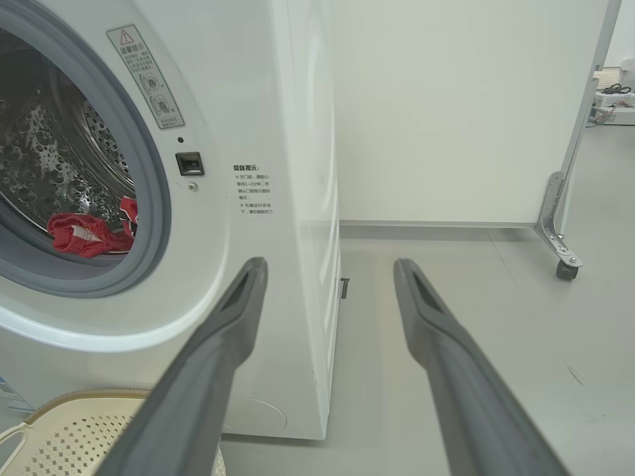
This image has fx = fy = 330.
How far do you reckon pixel (297, 239) is from pixel (515, 22) in centimetres? Digits only.
=> 73.9
Using depth, how far is pixel (430, 444) from pixel (121, 141) in centimetres? Digits only.
=> 57.8
i need the depth for pixel (515, 22)
Answer in centimetres. Digits only.
=> 67.1
For this image, determine the depth of pixel (297, 239). Answer in centimetres. Digits only.
=> 30.0
whats closer to the camera pixel (430, 444) or pixel (550, 256)
=> pixel (430, 444)
closest to cam between pixel (121, 141) and pixel (288, 354)?
=> pixel (121, 141)
Distance of pixel (453, 59) relative to pixel (288, 354) in centimetres? Digits only.
=> 72.1
